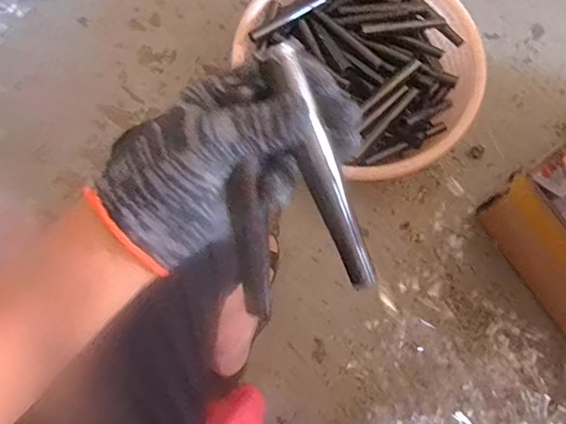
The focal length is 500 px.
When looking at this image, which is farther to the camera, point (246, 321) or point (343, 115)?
point (246, 321)

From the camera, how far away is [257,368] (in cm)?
81.3

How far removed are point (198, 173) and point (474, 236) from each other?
2.252 ft

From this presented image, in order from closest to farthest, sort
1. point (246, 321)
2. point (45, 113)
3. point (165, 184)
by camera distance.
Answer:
point (165, 184), point (246, 321), point (45, 113)

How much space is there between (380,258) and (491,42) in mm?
483

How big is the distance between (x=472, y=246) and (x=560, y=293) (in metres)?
0.149

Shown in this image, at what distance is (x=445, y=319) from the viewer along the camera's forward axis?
2.630 feet

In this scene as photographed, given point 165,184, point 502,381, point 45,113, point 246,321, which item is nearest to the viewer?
point 165,184

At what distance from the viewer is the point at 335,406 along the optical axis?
0.788 metres

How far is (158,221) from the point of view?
27.2 centimetres

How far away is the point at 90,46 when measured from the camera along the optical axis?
3.092 ft

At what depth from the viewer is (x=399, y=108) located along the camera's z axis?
0.768 metres

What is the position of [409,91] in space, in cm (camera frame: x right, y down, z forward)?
(20.5, -19.5, 77.2)

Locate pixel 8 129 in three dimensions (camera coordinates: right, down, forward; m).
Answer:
(-0.472, -0.146, 0.892)

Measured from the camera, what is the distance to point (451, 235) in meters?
0.827

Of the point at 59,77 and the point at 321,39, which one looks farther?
the point at 59,77

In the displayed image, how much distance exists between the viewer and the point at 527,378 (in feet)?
2.448

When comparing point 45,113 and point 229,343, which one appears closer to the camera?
point 229,343

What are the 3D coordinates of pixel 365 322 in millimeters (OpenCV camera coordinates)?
(134, 173, 806)

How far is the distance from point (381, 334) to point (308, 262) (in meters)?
0.161

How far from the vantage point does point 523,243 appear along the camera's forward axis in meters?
0.794

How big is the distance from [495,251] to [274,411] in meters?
0.438

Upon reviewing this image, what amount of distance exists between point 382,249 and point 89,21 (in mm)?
697
